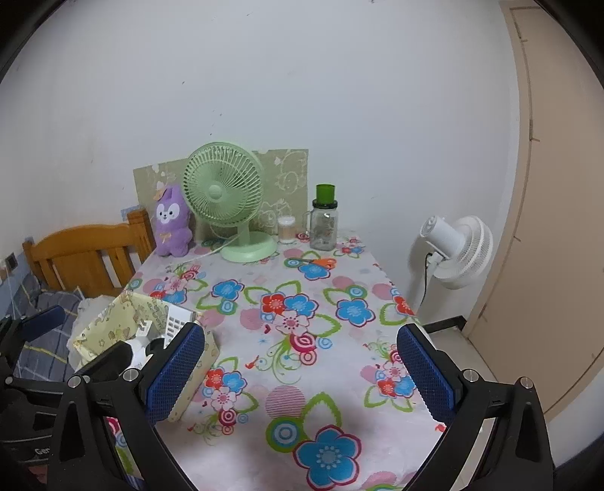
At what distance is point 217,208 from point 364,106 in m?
0.542

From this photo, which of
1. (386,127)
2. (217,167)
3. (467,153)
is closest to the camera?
(217,167)

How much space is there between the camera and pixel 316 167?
0.692 metres

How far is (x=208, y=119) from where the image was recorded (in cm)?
56.9

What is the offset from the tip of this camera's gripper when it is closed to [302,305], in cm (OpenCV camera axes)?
(0.4, 6.0, 34.0)

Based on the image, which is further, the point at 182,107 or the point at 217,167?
the point at 182,107

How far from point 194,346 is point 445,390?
0.356 ft

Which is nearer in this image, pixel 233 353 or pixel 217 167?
pixel 233 353

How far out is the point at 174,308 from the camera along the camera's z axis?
29.9 centimetres

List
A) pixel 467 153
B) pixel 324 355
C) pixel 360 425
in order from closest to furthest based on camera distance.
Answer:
1. pixel 360 425
2. pixel 324 355
3. pixel 467 153

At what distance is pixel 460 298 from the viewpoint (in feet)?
3.623

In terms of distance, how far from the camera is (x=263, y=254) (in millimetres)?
643

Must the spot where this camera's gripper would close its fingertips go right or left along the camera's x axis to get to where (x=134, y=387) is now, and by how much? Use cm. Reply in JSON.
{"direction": "left", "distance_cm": 6.0}

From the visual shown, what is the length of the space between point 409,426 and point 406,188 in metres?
0.747

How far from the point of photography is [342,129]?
63.4 cm

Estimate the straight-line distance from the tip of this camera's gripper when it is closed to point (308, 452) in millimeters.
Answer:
224

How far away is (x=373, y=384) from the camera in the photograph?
302 mm

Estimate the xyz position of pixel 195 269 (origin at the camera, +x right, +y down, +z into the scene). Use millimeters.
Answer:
(-285, 31, 588)

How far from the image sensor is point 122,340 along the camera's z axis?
1.054ft

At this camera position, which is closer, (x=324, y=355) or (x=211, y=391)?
(x=211, y=391)

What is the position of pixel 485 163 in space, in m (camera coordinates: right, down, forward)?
(0.815, -0.418, 0.713)

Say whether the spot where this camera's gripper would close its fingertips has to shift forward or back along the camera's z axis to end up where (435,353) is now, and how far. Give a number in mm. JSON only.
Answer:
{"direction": "back", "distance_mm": 50}

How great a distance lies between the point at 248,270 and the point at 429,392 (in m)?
0.546

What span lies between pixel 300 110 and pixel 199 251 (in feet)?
1.750

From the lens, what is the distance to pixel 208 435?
0.228 meters

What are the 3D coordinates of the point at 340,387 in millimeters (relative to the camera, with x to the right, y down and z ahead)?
(60, 192, 305)

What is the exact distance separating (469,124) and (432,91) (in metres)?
0.224
